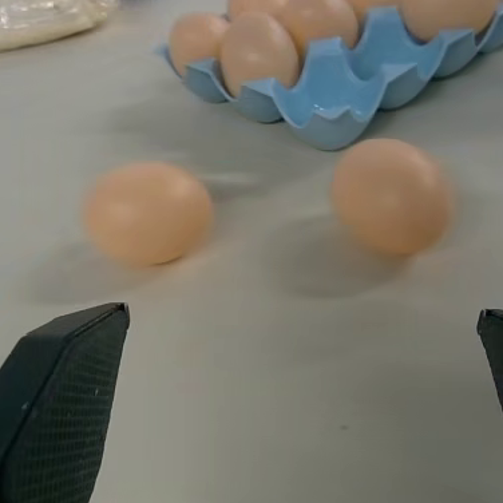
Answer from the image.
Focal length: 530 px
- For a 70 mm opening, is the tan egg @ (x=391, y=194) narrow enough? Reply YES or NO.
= YES
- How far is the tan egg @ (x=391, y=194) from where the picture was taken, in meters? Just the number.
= 0.176
